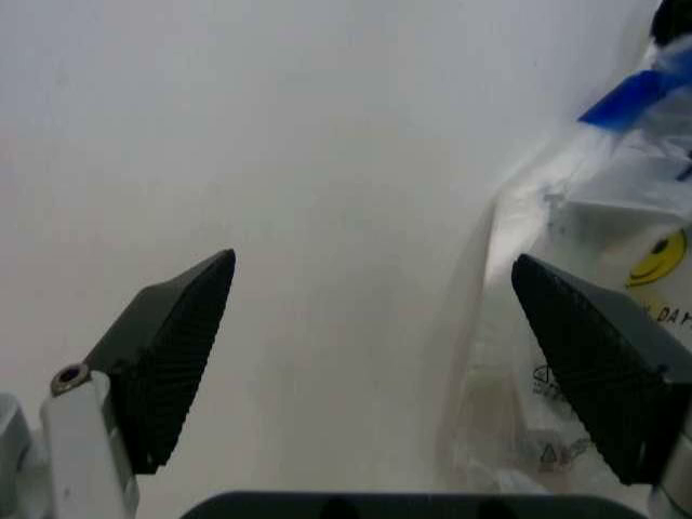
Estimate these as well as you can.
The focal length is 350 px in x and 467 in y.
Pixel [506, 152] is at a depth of 37.9 cm.
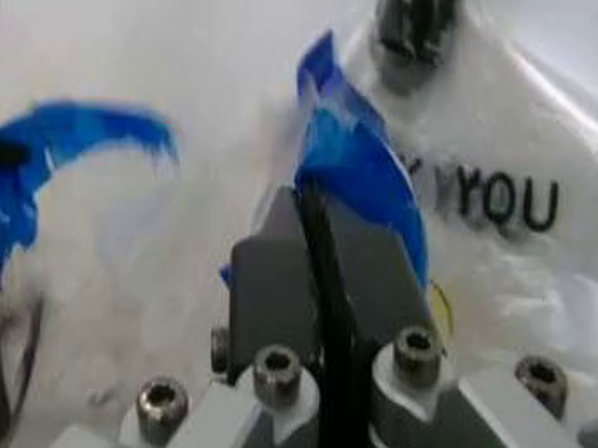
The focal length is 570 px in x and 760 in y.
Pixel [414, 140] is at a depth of 48.8 cm.
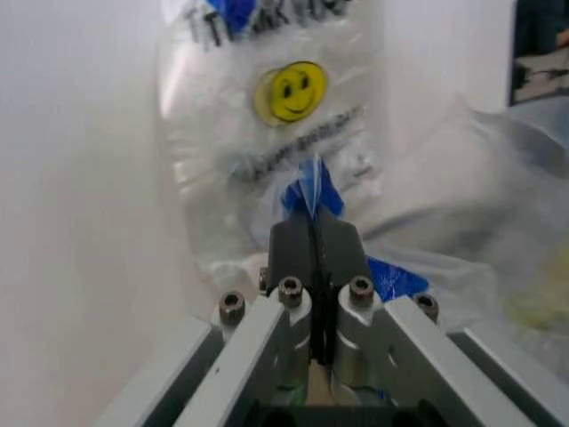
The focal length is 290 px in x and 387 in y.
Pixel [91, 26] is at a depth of 33.9 cm.
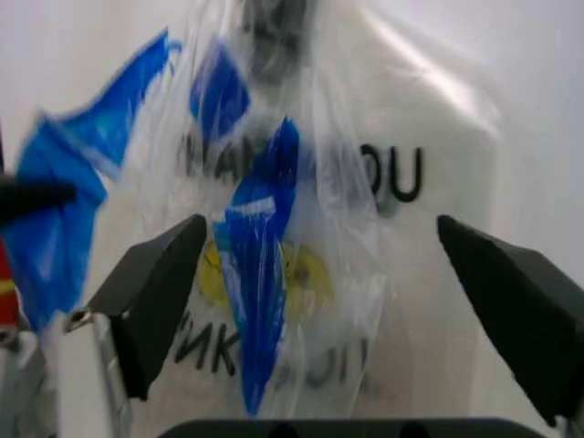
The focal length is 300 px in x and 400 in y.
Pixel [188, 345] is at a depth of 29.4 cm.
